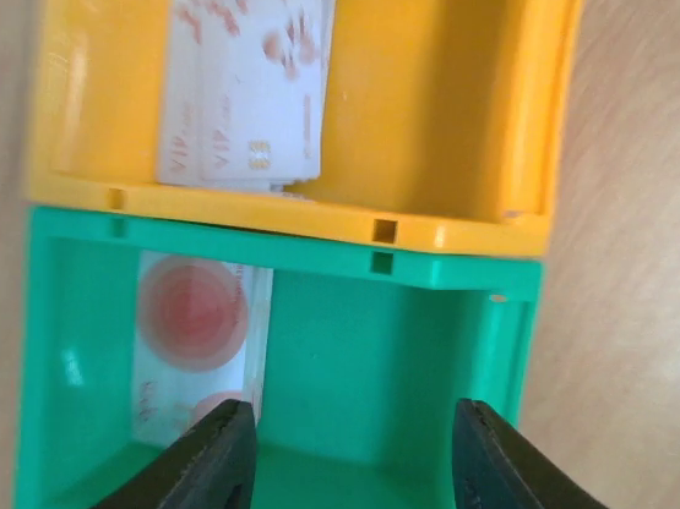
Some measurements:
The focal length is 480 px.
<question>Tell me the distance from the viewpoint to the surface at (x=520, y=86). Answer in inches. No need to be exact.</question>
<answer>It's about 6 in away.</answer>
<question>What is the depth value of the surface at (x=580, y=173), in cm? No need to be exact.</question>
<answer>About 20 cm.</answer>
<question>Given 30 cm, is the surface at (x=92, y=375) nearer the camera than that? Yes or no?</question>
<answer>Yes</answer>
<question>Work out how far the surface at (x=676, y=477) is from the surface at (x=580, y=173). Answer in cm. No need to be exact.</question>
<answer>Just about 14 cm.</answer>
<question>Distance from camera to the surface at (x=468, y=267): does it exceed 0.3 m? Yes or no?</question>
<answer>No</answer>
